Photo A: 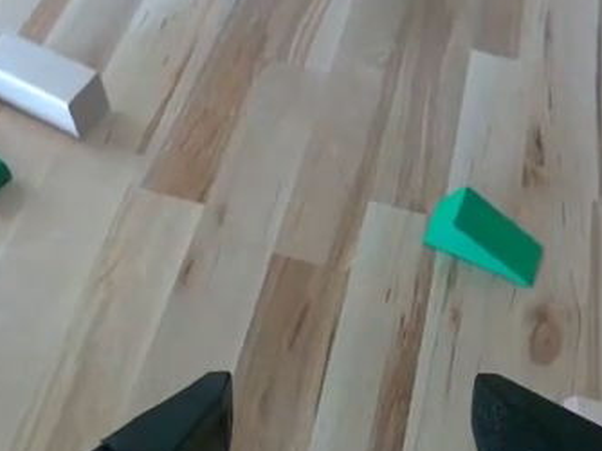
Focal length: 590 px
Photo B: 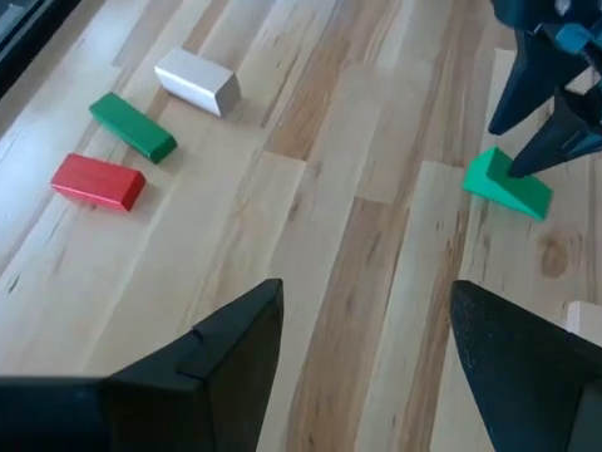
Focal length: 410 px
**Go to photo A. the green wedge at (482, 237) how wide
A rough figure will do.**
Close to 3 cm.

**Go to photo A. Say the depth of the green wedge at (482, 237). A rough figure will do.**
Somewhere near 32 cm.

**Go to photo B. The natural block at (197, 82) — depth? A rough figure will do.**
Estimated at 32 cm.

